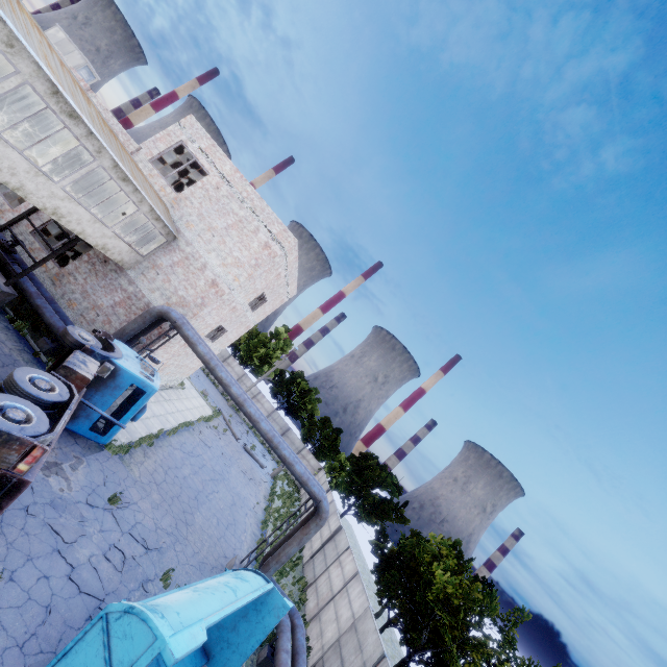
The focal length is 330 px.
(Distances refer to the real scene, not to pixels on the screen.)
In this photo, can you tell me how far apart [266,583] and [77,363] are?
29.4 ft

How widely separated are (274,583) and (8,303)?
17033 millimetres

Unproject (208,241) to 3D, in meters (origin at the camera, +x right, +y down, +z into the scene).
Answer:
(-6.71, -4.97, 17.97)

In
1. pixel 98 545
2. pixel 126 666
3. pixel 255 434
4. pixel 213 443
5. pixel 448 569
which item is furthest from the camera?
pixel 255 434

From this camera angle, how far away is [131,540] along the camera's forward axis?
36.6 ft

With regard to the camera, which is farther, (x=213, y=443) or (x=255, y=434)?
(x=255, y=434)

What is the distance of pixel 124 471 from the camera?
13422mm

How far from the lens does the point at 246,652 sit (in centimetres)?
1020

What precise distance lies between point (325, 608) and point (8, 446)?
1744 centimetres

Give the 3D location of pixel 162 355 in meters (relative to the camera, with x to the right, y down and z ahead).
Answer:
(-9.63, 1.26, 18.73)

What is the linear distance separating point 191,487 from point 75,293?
11.5 m

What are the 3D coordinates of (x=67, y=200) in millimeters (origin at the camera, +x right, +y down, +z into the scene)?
(-9338, -4660, 11695)

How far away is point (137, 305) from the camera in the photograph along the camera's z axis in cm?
1703

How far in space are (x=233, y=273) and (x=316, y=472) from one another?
30.5m

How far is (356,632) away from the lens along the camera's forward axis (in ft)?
46.8

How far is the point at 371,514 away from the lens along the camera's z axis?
29.9 metres

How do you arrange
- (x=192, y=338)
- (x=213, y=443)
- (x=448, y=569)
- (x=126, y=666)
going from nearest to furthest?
(x=126, y=666), (x=192, y=338), (x=448, y=569), (x=213, y=443)

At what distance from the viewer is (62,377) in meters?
8.80

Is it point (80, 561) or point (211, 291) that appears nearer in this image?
point (80, 561)

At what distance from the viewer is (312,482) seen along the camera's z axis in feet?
48.1

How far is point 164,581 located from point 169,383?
15650mm

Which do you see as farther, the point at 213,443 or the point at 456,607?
the point at 213,443

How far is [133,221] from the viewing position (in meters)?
21.8
